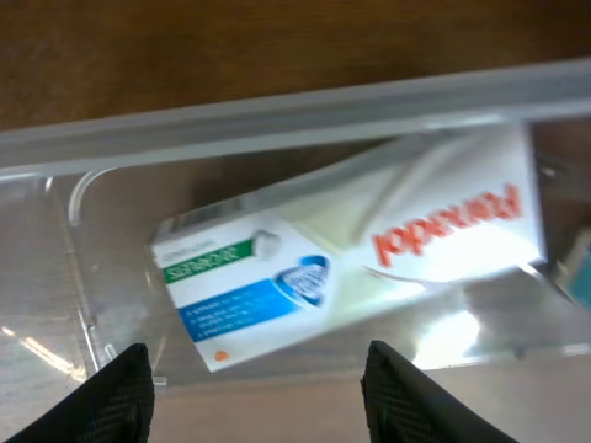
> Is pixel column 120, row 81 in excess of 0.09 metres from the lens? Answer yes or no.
yes
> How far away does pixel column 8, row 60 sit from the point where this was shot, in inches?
5.3 inches
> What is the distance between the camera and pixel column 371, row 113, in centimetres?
15.2 centimetres
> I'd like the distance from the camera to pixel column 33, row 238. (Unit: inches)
6.0 inches
